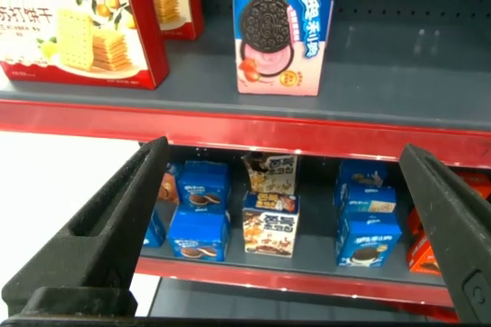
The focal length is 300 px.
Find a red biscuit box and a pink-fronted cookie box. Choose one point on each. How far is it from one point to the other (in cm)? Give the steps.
Red biscuit box: at (85, 42), depth ≈ 32.9 cm
Pink-fronted cookie box: at (282, 26), depth ≈ 29.7 cm
Difference across the image ≈ 21.8 cm
Depth difference = 32.9 − 29.7 = 3.2 cm
Straight-line distance = √(difference across the image² + depth difference²) = √(21.8² + 3.2²) = 22.0 cm
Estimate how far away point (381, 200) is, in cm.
59.0
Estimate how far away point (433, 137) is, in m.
0.306
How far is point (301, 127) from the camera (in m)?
0.318
